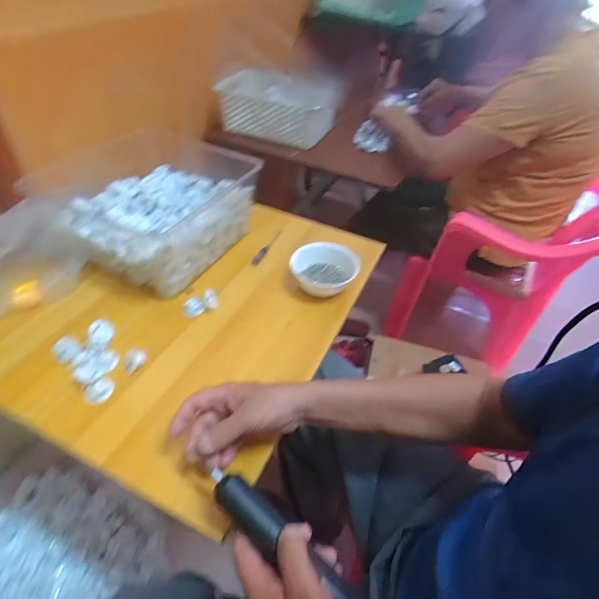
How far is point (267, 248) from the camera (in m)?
0.74
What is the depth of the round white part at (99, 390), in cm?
51.0
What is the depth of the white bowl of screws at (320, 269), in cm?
67.8
